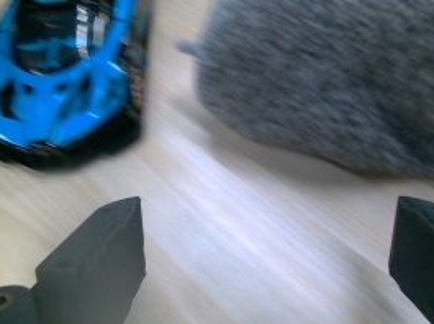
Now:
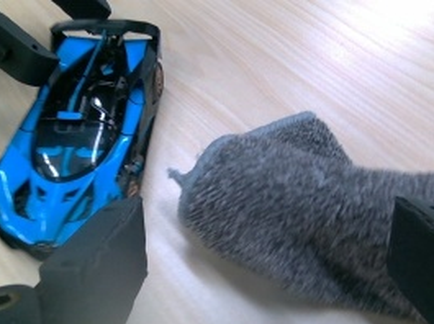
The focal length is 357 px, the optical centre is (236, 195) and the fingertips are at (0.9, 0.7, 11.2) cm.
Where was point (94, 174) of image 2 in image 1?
[89, 64]
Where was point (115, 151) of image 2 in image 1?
[110, 37]
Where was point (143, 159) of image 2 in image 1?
[144, 50]
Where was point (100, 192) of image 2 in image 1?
[99, 79]
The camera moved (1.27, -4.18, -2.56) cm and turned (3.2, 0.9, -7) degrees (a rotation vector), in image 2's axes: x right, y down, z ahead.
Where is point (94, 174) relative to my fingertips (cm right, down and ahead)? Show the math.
Same point in image 1: (89, 64)
Lens distortion: small
With the camera's turn undone = (89, 64) rotated by (-3.2, -0.9, 7) degrees = (101, 69)
Disparity in y = 69 - 174 = -105 px
Pixels from centre = 69 - 195 = -126 px
Depth = (focal length * move down - pixels from centre * move ahead) / disparity = (357 * (-4.18) - (-126) * (-2.56)) / (-105) = (-1492.26 - 322.56) / (-105) = -1814.82 / (-105) = 17.3 cm
Right of the camera = (x - centre x) * depth / focal length = (94 - 236) * 17.3 / 357 = -6.9 cm
Down from the camera = (y - centre y) * depth / focal length = (174 - 195) * 17.3 / 357 = -1.0 cm
From the fingertips = (right, down, depth) - fingertips = (-6.9, -1.0, 17.3) - (0.9, 0.7, 11.2) = (-7.8, -1.7, 6.1) cm
Between the fingers? no
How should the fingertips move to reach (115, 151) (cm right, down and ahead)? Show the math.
Same point in image 1: (110, 37)
Lens distortion: small
With the camera's turn undone = (110, 37) rotated by (-3.2, -0.9, 7) degrees = (125, 45)
Disparity in y = 45 - 151 = -106 px
Pixels from centre = 45 - 195 = -150 px
Depth = (focal length * move down - pixels from centre * move ahead) / disparity = (357 * (-4.18) - (-150) * (-2.56)) / (-106) = (-1492.26 - 384) / (-106) = -1876.26 / (-106) = 17.7 cm
Right of the camera = (x - centre x) * depth / focal length = (115 - 236) * 17.7 / 357 = -6.0 cm
Down from the camera = (y - centre y) * depth / focal length = (151 - 195) * 17.7 / 357 = -2.2 cm
From the fingertips = (right, down, depth) - fingertips = (-6.0, -2.2, 17.7) - (0.9, 0.7, 11.2) = (-6.9, -2.9, 6.5) cm
Between the fingers? no
